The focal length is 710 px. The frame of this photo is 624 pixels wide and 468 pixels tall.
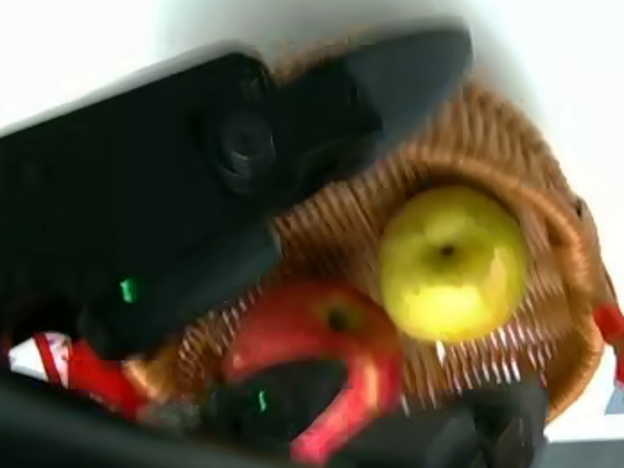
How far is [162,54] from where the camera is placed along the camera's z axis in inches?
11.58

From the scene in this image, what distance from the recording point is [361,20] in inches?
11.00

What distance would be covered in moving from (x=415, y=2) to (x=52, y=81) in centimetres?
14.7

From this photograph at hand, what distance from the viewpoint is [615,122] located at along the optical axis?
30.7 cm

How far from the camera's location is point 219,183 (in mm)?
93

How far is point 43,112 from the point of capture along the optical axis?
316 millimetres

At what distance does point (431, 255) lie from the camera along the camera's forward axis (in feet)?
0.897

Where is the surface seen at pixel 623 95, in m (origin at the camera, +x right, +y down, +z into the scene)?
(0.134, -0.060, 0.297)

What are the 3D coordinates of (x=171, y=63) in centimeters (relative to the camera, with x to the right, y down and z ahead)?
(-5.4, -6.6, 29.8)

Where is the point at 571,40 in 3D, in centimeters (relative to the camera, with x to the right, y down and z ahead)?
(10.3, -7.8, 28.0)

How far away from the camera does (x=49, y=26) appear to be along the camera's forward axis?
0.944 ft

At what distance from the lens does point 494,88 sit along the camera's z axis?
0.297m

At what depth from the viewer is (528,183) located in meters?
0.245
